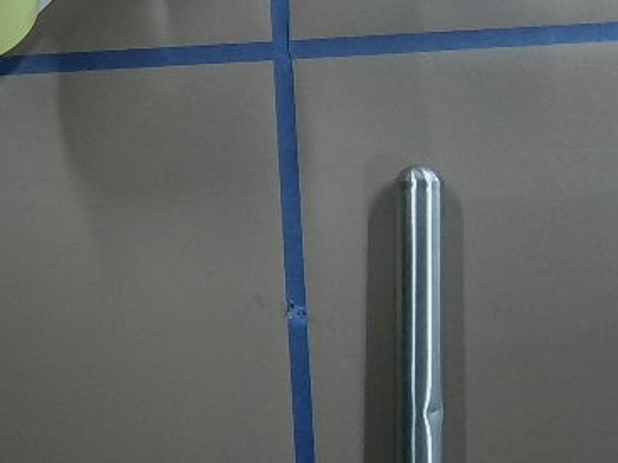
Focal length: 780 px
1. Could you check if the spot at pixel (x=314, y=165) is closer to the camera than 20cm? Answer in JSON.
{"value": false}
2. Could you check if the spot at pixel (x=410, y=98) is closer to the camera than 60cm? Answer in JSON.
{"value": true}
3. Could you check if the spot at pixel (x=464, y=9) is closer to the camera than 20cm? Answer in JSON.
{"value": false}
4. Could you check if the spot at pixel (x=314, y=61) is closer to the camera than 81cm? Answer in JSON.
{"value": true}
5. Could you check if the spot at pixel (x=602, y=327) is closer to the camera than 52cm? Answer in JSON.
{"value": true}
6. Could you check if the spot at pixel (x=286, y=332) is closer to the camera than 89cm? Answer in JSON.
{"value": true}
